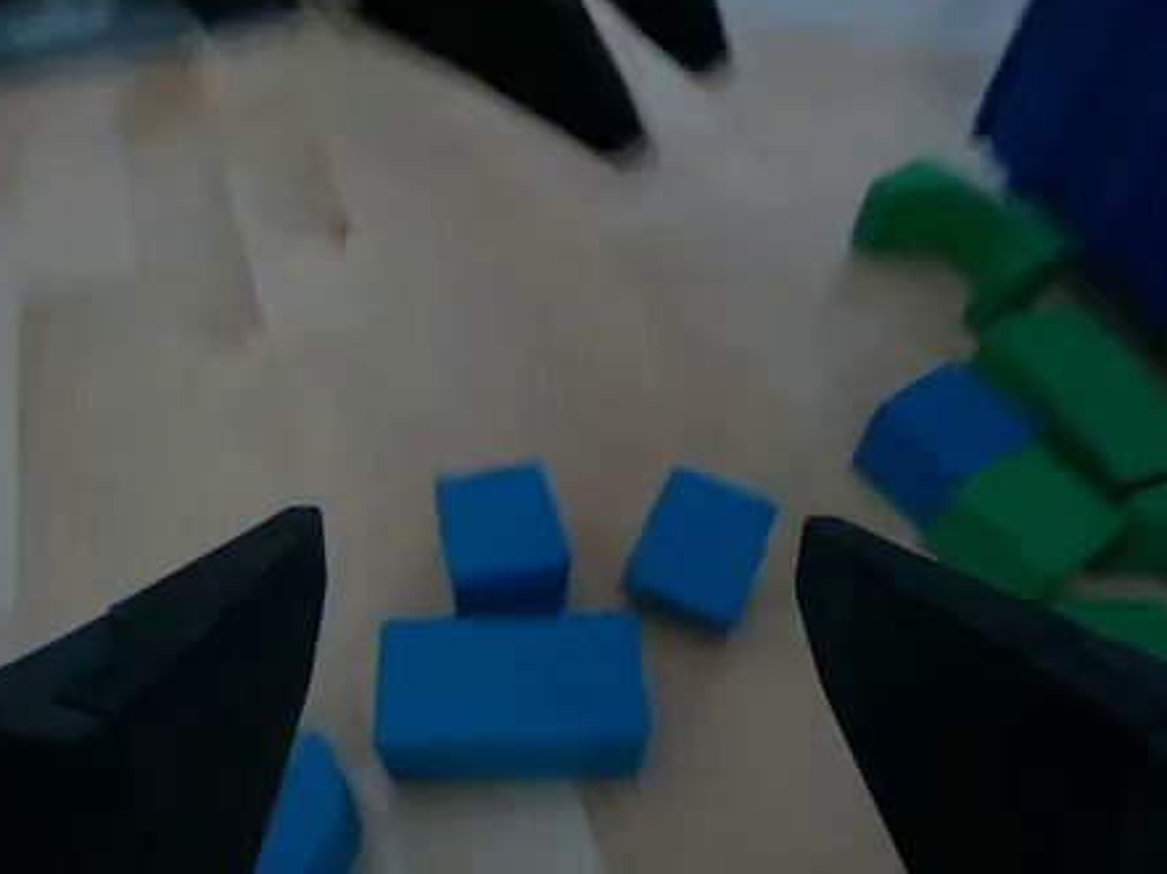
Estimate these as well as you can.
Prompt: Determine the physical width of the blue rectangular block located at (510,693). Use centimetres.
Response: 3.6

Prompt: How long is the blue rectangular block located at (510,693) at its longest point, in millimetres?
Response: 59

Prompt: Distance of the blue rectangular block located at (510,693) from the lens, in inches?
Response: 7.5

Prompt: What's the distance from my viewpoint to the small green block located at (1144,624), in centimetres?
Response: 21.0

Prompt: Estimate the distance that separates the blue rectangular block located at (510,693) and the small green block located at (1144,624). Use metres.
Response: 0.160

